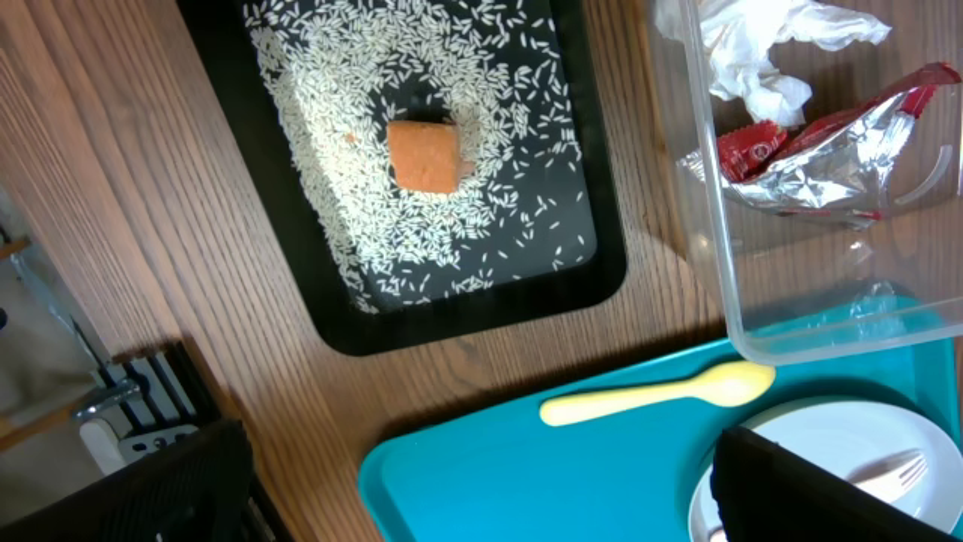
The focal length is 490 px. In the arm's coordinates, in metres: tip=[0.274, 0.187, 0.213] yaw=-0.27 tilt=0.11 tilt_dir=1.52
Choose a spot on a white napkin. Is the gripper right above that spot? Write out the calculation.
White napkin: pixel (747, 24)
Where the gripper would land: (491, 207)
Offset right in the image ≈ 0.115 m
Offset up in the image ≈ 0.097 m
Image right, in the arm's axes = (cos(yaw), sin(yaw)) = (cos(-0.27), sin(-0.27)) = (0.964, -0.267)
Image up, in the arm's axes = (-sin(yaw), cos(yaw)) = (0.267, 0.964)
Move = offset right × image right + offset up × image up = 0.115 × (0.964, -0.267) + 0.097 × (0.267, 0.964) = (0.137, 0.063) m
New position = tip + move = (0.274, 0.187) + (0.137, 0.063) = (0.411, 0.250) m
Distance to move = √(0.137² + 0.063²) = 0.151 m
Lined up (within 0.02 m)? 0.151 ≥ 0.02, so no
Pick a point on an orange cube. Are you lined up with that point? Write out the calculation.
Orange cube: pixel (423, 142)
Where the gripper would land: (491, 207)
Offset right in the image ≈ -0.037 m
Offset up in the image ≈ 0.041 m
Image right, in the arm's axes = (cos(yaw), sin(yaw)) = (cos(-0.27), sin(-0.27)) = (0.964, -0.267)
Image up, in the arm's axes = (-sin(yaw), cos(yaw)) = (0.267, 0.964)
Move = offset right × image right + offset up × image up = -0.037 × (0.964, -0.267) + 0.041 × (0.267, 0.964) = (-0.025, 0.049) m
New position = tip + move = (0.274, 0.187) + (-0.025, 0.049) = (0.249, 0.236) m
Distance to move = √((-0.025)² + 0.049²) = 0.055 m
Lined up (within 0.02 m)? 0.055 ≥ 0.02, so no
